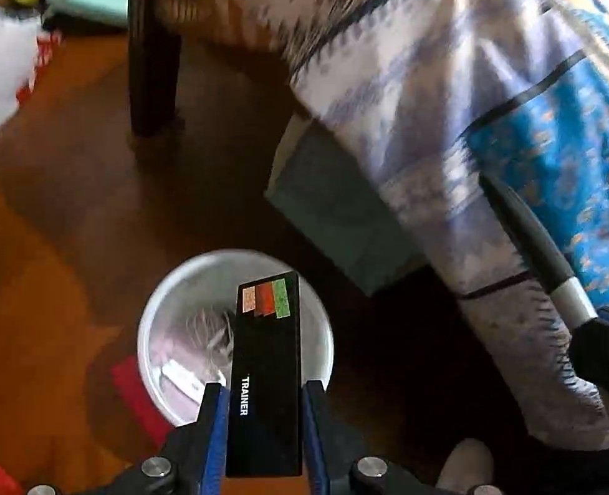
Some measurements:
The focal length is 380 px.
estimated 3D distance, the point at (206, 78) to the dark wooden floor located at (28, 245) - 17.6 inches
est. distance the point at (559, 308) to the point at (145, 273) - 20.4 inches
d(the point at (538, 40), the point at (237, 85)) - 23.3 inches
